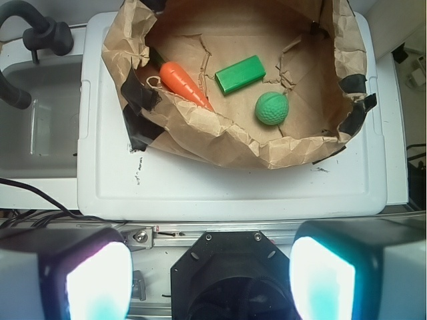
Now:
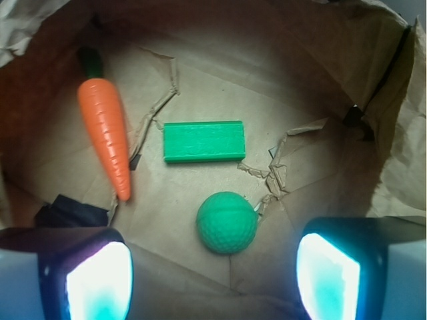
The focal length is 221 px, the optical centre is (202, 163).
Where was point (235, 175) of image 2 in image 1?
[263, 87]
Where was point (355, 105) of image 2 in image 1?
[313, 21]
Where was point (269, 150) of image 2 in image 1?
[276, 66]
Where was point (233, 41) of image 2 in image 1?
[229, 10]
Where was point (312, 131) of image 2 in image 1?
[295, 45]
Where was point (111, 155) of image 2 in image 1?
[198, 99]
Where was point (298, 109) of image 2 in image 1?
[282, 36]
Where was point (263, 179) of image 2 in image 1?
[279, 83]
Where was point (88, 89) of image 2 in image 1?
[167, 70]
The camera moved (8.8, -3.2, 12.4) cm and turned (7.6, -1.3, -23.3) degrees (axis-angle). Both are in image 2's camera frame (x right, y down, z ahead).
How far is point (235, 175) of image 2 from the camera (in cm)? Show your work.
Match in image 1: (263, 87)
Lens distortion: small
With the camera's turn undone = (263, 87) rotated by (-7.6, 1.3, 23.3) degrees = (285, 148)
Disparity in x = 285 - 235 = 50 px
Pixels from centre = 285 - 202 = 83 px
Depth = (focal length * move right - pixels from centre * move ahead) / disparity = (221 * 8.8 - 83 * 12.4) / 50 = (1944.8 - 1029.2) / 50 = 915.6 / 50 = 18.3 cm
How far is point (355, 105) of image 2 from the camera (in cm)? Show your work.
Match in image 1: (313, 21)
Lens distortion: too large to triangulate
Estimated depth ≈ 17.5 cm
